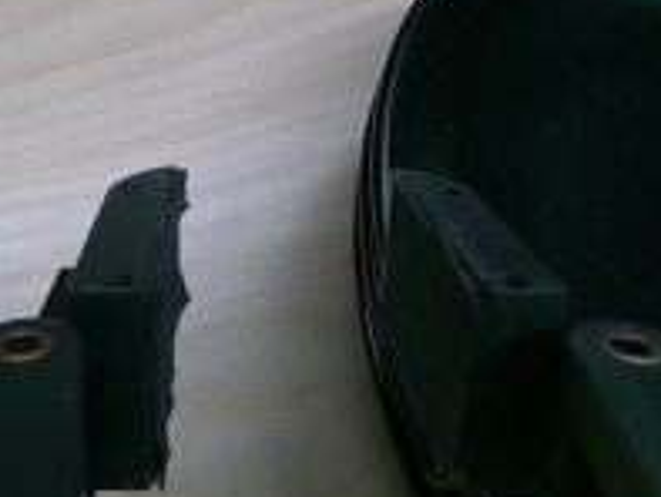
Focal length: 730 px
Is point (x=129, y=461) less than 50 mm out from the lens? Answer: no
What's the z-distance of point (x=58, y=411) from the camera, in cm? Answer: 6.1 cm
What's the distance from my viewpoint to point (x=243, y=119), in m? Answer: 0.187 m
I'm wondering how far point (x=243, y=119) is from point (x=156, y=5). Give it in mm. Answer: 44 mm
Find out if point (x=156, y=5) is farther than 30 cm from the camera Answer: no
